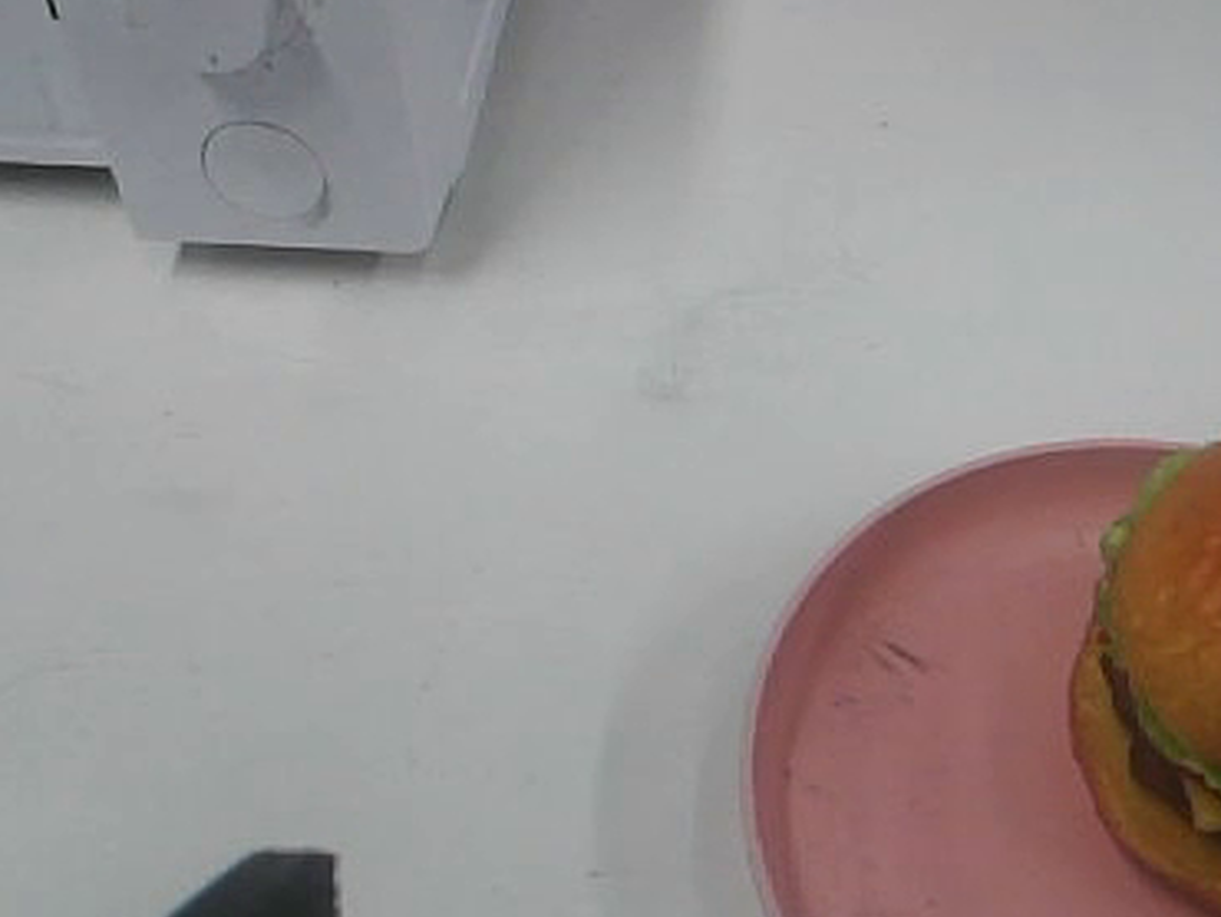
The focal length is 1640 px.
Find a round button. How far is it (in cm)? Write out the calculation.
Position in the image: (265, 169)
Edge pixels: (206, 171), (325, 171)
Span in pixels = 325 - 206 = 119 px
Actual span ≈ 3.6 cm
Depth = focal length × actual span / span in pixels = 1640 × 3.6 / 119 = 49.6 cm
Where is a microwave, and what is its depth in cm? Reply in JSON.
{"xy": [235, 8], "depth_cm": 43.8}
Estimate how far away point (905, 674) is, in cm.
42.6
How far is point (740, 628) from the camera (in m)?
0.445
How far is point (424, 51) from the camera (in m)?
0.490
